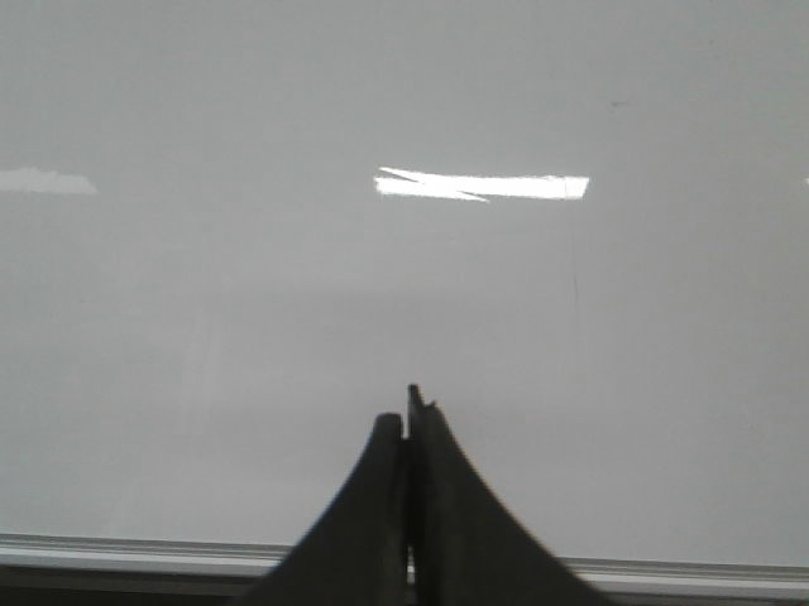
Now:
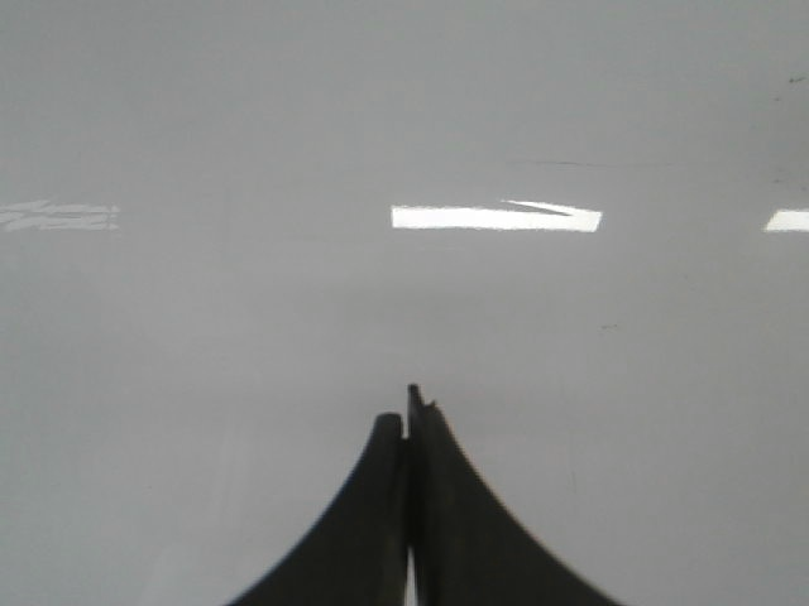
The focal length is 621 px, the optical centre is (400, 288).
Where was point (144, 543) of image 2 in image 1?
[76, 373]
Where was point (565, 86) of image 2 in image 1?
out of view
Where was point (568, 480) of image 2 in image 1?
[569, 287]
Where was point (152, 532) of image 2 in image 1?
[85, 359]
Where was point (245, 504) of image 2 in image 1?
[195, 324]
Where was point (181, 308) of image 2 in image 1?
[114, 90]
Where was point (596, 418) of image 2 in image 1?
[603, 213]
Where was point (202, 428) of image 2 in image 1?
[142, 235]
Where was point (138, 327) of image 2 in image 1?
[63, 113]
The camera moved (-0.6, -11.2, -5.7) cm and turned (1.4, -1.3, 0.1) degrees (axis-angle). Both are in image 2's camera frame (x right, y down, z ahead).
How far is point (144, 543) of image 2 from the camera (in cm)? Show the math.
In image 1: (76, 373)
Lens distortion: small
Corrected for the turn = (76, 373) rotated by (-1.4, 1.3, -0.1) degrees = (93, 388)
Disparity in y = 388 - 543 = -155 px
Pixels from centre = 388 - 288 = 100 px
Depth = (focal length * move down - pixels from centre * move ahead) / disparity = (621 * (-11.2) - 100 * (-5.7)) / (-155) = (-6955.2 - (-570)) / (-155) = -6385.2 / (-155) = 41.2 cm
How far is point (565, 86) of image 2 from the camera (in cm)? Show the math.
In image 1: out of view, so can't triangulate
Depth by eye ~ 37.3 cm
